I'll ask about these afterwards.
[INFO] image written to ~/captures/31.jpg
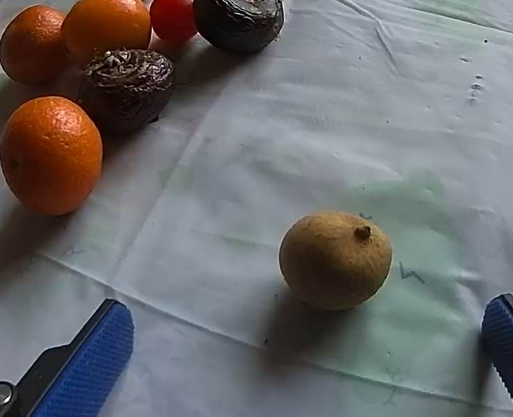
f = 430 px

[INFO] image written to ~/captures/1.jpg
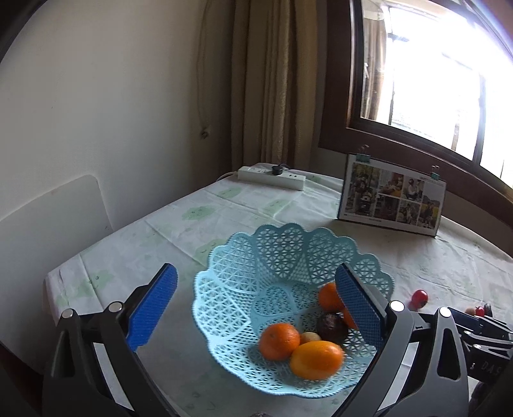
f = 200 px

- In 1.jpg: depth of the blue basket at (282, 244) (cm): 27
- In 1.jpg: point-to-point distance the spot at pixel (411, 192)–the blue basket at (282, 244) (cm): 34
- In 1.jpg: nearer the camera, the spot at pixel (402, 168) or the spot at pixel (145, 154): spot at pixel (402, 168)
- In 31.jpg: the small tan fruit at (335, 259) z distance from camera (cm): 10
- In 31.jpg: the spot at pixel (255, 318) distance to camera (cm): 12
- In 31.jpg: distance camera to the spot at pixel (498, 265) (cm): 11
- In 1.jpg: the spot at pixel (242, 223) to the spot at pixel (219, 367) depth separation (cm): 22
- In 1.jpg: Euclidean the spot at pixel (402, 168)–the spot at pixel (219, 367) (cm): 48
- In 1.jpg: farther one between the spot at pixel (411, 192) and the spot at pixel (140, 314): spot at pixel (411, 192)
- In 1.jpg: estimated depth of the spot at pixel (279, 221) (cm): 38
